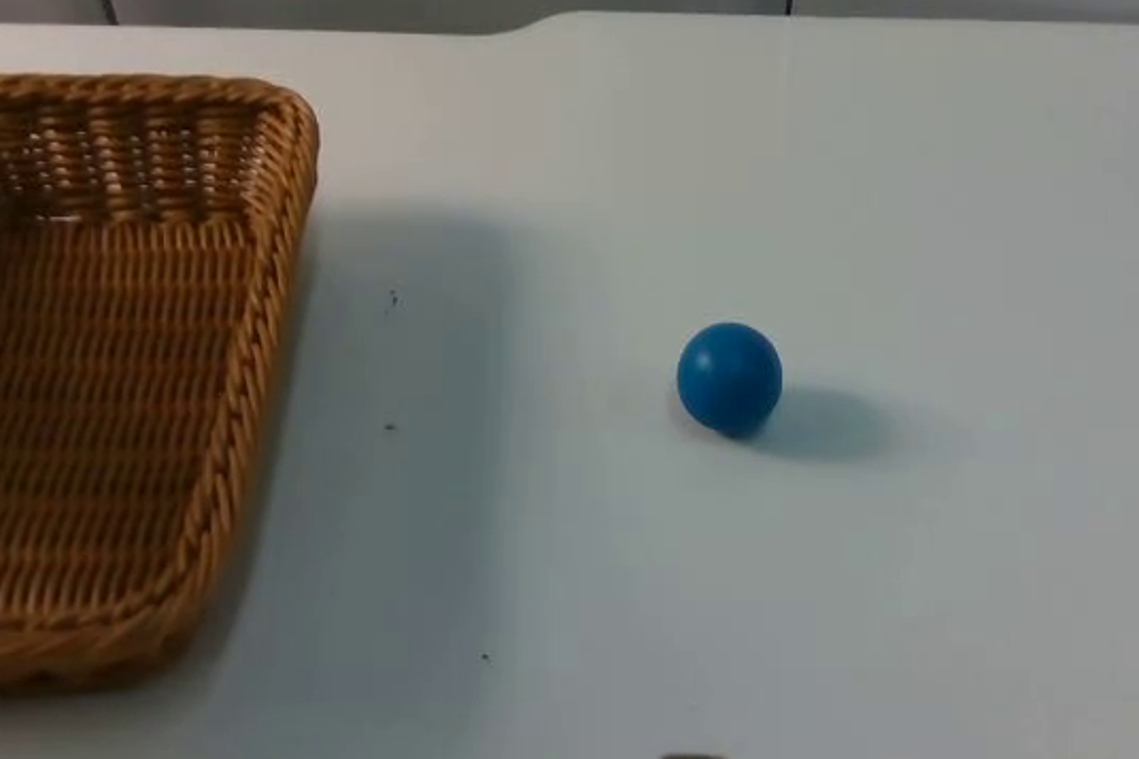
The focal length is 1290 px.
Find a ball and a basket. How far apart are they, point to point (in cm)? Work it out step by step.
Ball: pixel (729, 375), depth ≈ 50.2 cm
Basket: pixel (94, 379), depth ≈ 53.4 cm
Gap in the image plane ≈ 25.8 cm
Depth gap = 53.4 - 50.2 = 3.2 cm
Total distance = sqrt(gap in the image plane^2 + depth gap^2) = sqrt(25.8^2 + 3.2^2) = 26.0 cm
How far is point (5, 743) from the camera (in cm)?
43.6
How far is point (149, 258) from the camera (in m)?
0.584
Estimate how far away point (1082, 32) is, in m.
0.747
